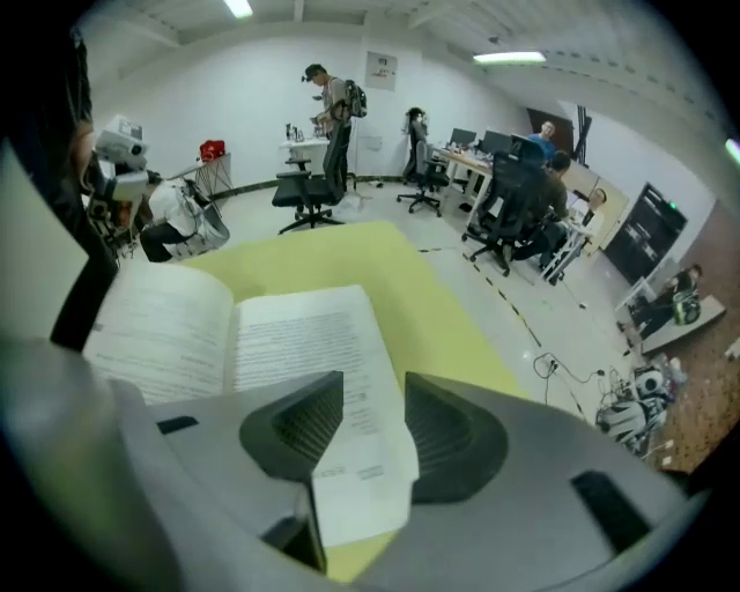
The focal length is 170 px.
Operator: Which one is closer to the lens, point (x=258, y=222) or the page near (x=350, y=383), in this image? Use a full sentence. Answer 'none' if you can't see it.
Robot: The nearer to the camera, of point (x=258, y=222) and the page near (x=350, y=383), is the page near (x=350, y=383).
